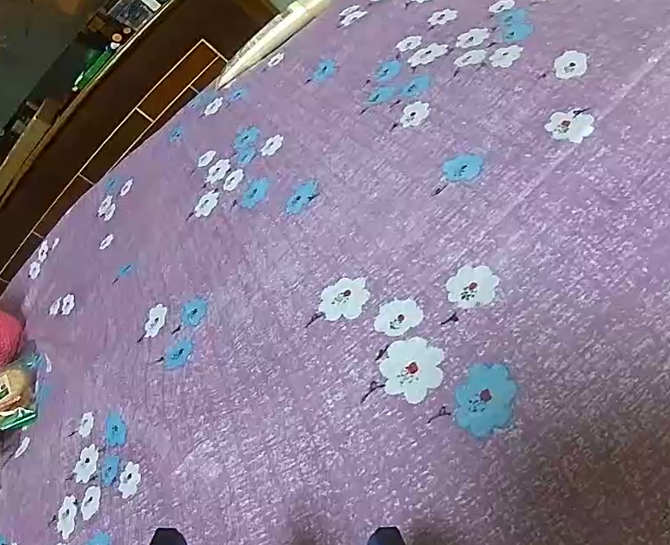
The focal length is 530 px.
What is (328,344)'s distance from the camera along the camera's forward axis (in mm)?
205

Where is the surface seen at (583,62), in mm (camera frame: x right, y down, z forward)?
(110, -99, 205)

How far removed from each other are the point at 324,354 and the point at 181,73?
102.1 centimetres

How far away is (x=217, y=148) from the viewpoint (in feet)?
1.334

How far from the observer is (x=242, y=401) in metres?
0.216

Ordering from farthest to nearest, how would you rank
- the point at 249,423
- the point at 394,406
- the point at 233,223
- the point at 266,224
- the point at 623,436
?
1. the point at 233,223
2. the point at 266,224
3. the point at 249,423
4. the point at 394,406
5. the point at 623,436

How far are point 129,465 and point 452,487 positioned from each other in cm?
17.9

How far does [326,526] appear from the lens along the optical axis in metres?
0.153

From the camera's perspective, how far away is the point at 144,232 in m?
0.411

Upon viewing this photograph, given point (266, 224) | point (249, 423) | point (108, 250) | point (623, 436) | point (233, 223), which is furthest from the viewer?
point (108, 250)

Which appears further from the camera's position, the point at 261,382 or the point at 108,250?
the point at 108,250

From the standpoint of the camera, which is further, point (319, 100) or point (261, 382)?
point (319, 100)

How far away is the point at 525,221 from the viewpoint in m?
0.179

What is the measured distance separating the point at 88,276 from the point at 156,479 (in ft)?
0.901

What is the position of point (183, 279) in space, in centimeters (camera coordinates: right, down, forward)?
(-9.3, 0.2, 32.1)

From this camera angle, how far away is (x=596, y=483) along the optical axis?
0.370 ft

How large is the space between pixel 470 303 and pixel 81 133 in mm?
1117

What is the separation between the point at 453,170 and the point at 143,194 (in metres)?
0.330

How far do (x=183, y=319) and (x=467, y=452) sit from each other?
19.6 cm

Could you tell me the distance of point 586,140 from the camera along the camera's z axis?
18.1 centimetres

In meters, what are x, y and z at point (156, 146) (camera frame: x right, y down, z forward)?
(-0.176, -0.135, 0.512)

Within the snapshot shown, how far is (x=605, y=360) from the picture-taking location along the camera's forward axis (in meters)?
0.132

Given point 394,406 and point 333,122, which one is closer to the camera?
point 394,406
